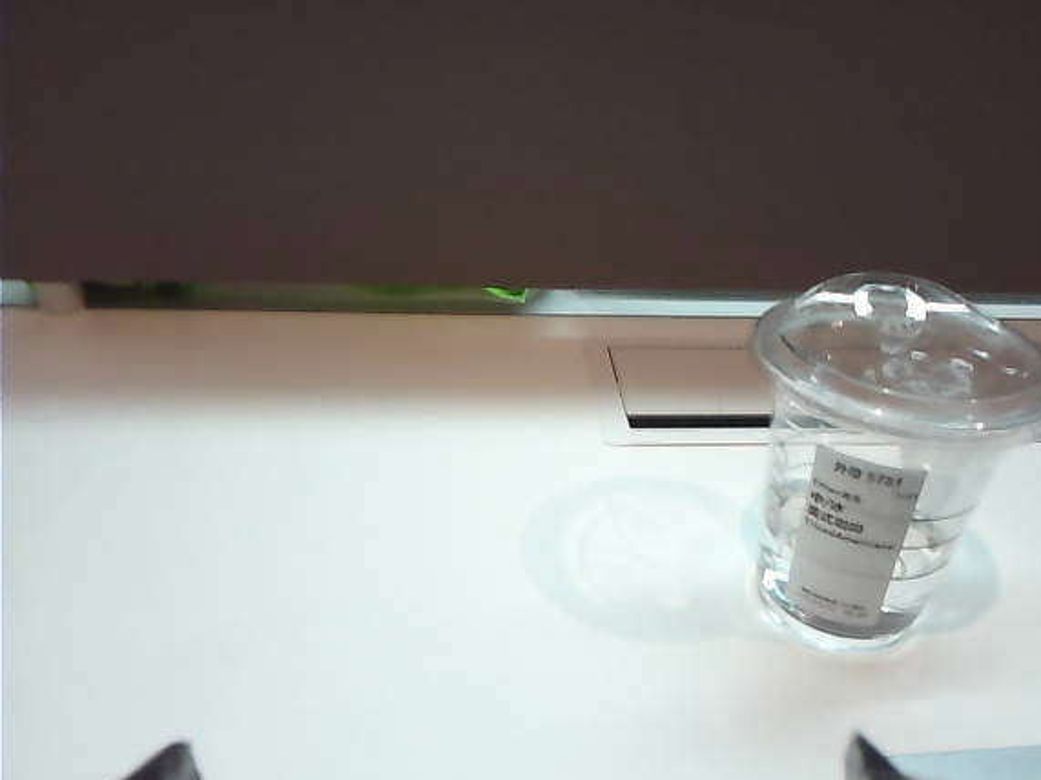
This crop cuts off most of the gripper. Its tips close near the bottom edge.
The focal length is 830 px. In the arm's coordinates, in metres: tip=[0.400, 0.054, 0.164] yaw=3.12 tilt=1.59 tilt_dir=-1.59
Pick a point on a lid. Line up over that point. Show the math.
Lid: pixel (908, 358)
Spot straight below the gripper: below the picture
Error right in the picture ≈ 0.101 m
Error up in the picture ≈ 0.168 m
Picture right, in the arm's axes = (cos(yaw), sin(yaw)) = (cos(3.12), sin(3.12)) = (-1.000, 0.022)
Picture up, in the arm's axes = (-sin(yaw), cos(yaw)) = (-0.022, -1.000)
Move = error right × picture right + error up × picture up = 0.101 × (-1.000, 0.022) + 0.168 × (-0.022, -1.000) = (-0.105, -0.166) m
Goal = tip + move = (0.400, 0.054) + (-0.105, -0.166) = (0.295, -0.112) m
Distance to move = √((-0.105)² + (-0.166)²) = 0.196 m
Already lined up (within 0.02 m)? 0.196 ≥ 0.02, so no
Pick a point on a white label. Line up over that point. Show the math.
White label: pixel (850, 527)
Spot straight below the gripper: below the picture
Error right in the picture ≈ 0.088 m
Error up in the picture ≈ 0.150 m
Picture right, in the arm's axes = (cos(yaw), sin(yaw)) = (cos(3.12), sin(3.12)) = (-1.000, 0.022)
Picture up, in the arm's axes = (-sin(yaw), cos(yaw)) = (-0.022, -1.000)
Move = error right × picture right + error up × picture up = 0.088 × (-1.000, 0.022) + 0.150 × (-0.022, -1.000) = (-0.091, -0.148) m
Goal = tip + move = (0.400, 0.054) + (-0.091, -0.148) = (0.309, -0.094) m
Distance to move = √((-0.091)² + (-0.148)²) = 0.174 m
Already lined up (within 0.02 m)? 0.174 ≥ 0.02, so no
